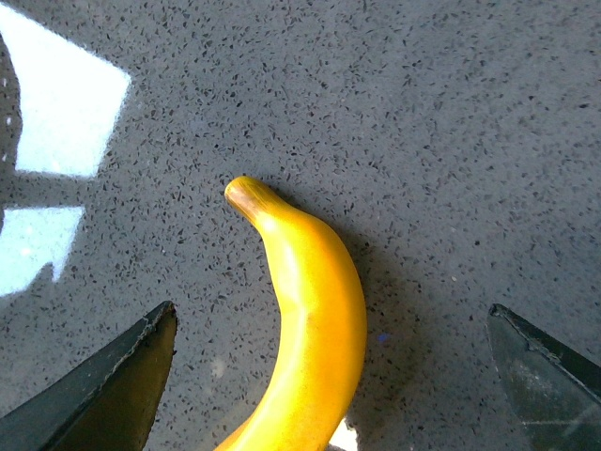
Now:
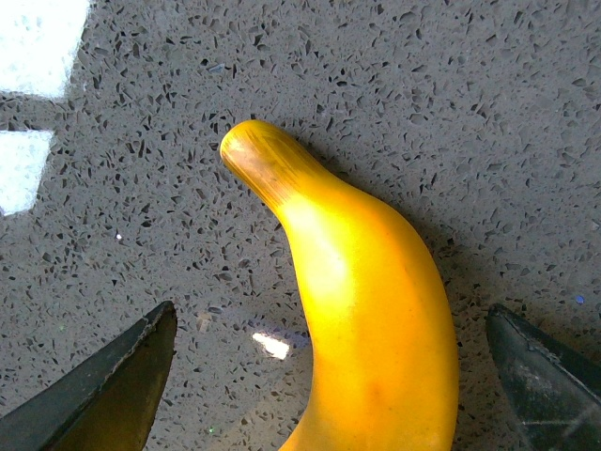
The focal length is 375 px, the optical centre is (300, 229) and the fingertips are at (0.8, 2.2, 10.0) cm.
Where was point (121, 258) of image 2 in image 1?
[164, 265]
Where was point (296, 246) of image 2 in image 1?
[271, 254]
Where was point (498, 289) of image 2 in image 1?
[401, 274]
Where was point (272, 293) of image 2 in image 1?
[258, 283]
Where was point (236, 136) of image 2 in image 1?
[233, 185]
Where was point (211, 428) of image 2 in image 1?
[220, 387]
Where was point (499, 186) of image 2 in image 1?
[391, 208]
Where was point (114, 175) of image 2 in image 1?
[162, 212]
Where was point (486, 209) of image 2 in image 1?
[386, 223]
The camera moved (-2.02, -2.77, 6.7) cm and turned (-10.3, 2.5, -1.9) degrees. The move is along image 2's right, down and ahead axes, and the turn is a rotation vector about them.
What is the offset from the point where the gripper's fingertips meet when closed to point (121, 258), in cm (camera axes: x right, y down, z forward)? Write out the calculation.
Same point in image 1: (164, 265)
Lens distortion: small
Corrected for the turn = (164, 265) rotated by (10.3, -2.5, 1.9) degrees = (145, 193)
Shift in y = 193 - 258 = -65 px
Pixels from centre = 193 - 229 = -36 px
Depth = (focal length × move down - pixels from centre × move ahead) / shift = (375 × (-2.77) - (-36) × 6.7) / (-65) = (-1038.75 - (-241.2)) / (-65) = -797.55 / (-65) = 12.3 cm
Right of the camera = (x - centre x) × depth / focal length = (121 - 300) × 12.3 / 375 = -5.9 cm
Down from the camera = (y - centre y) × depth / focal length = (258 - 229) × 12.3 / 375 = 1.0 cm
From the fingertips = (right, down, depth) - fingertips = (-5.9, 1.0, 12.3) - (0.8, 2.2, 10.0) = (-6.7, -1.2, 2.3) cm
Is that point where the fingertips would close? no
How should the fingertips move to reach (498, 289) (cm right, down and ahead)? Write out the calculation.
Same point in image 1: (401, 274)
Lens distortion: small
Corrected for the turn = (401, 274) rotated by (10.3, -2.5, 1.9) degrees = (383, 209)
Shift in x = 383 - 498 = -115 px
Pixels from centre = 383 - 300 = 83 px
Depth = (focal length × move right - pixels from centre × move ahead) / shift = (375 × (-2.02) - 83 × 6.7) / (-115) = (-757.5 - 556.1) / (-115) = -1313.6 / (-115) = 11.4 cm
Right of the camera = (x - centre x) × depth / focal length = (498 - 300) × 11.4 / 375 = 6.0 cm
Down from the camera = (y - centre y) × depth / focal length = (289 - 229) × 11.4 / 375 = 1.8 cm
From the fingertips = (right, down, depth) - fingertips = (6.0, 1.8, 11.4) - (0.8, 2.2, 10.0) = (5.2, -0.4, 1.4) cm
Is that point where the fingertips would close? no
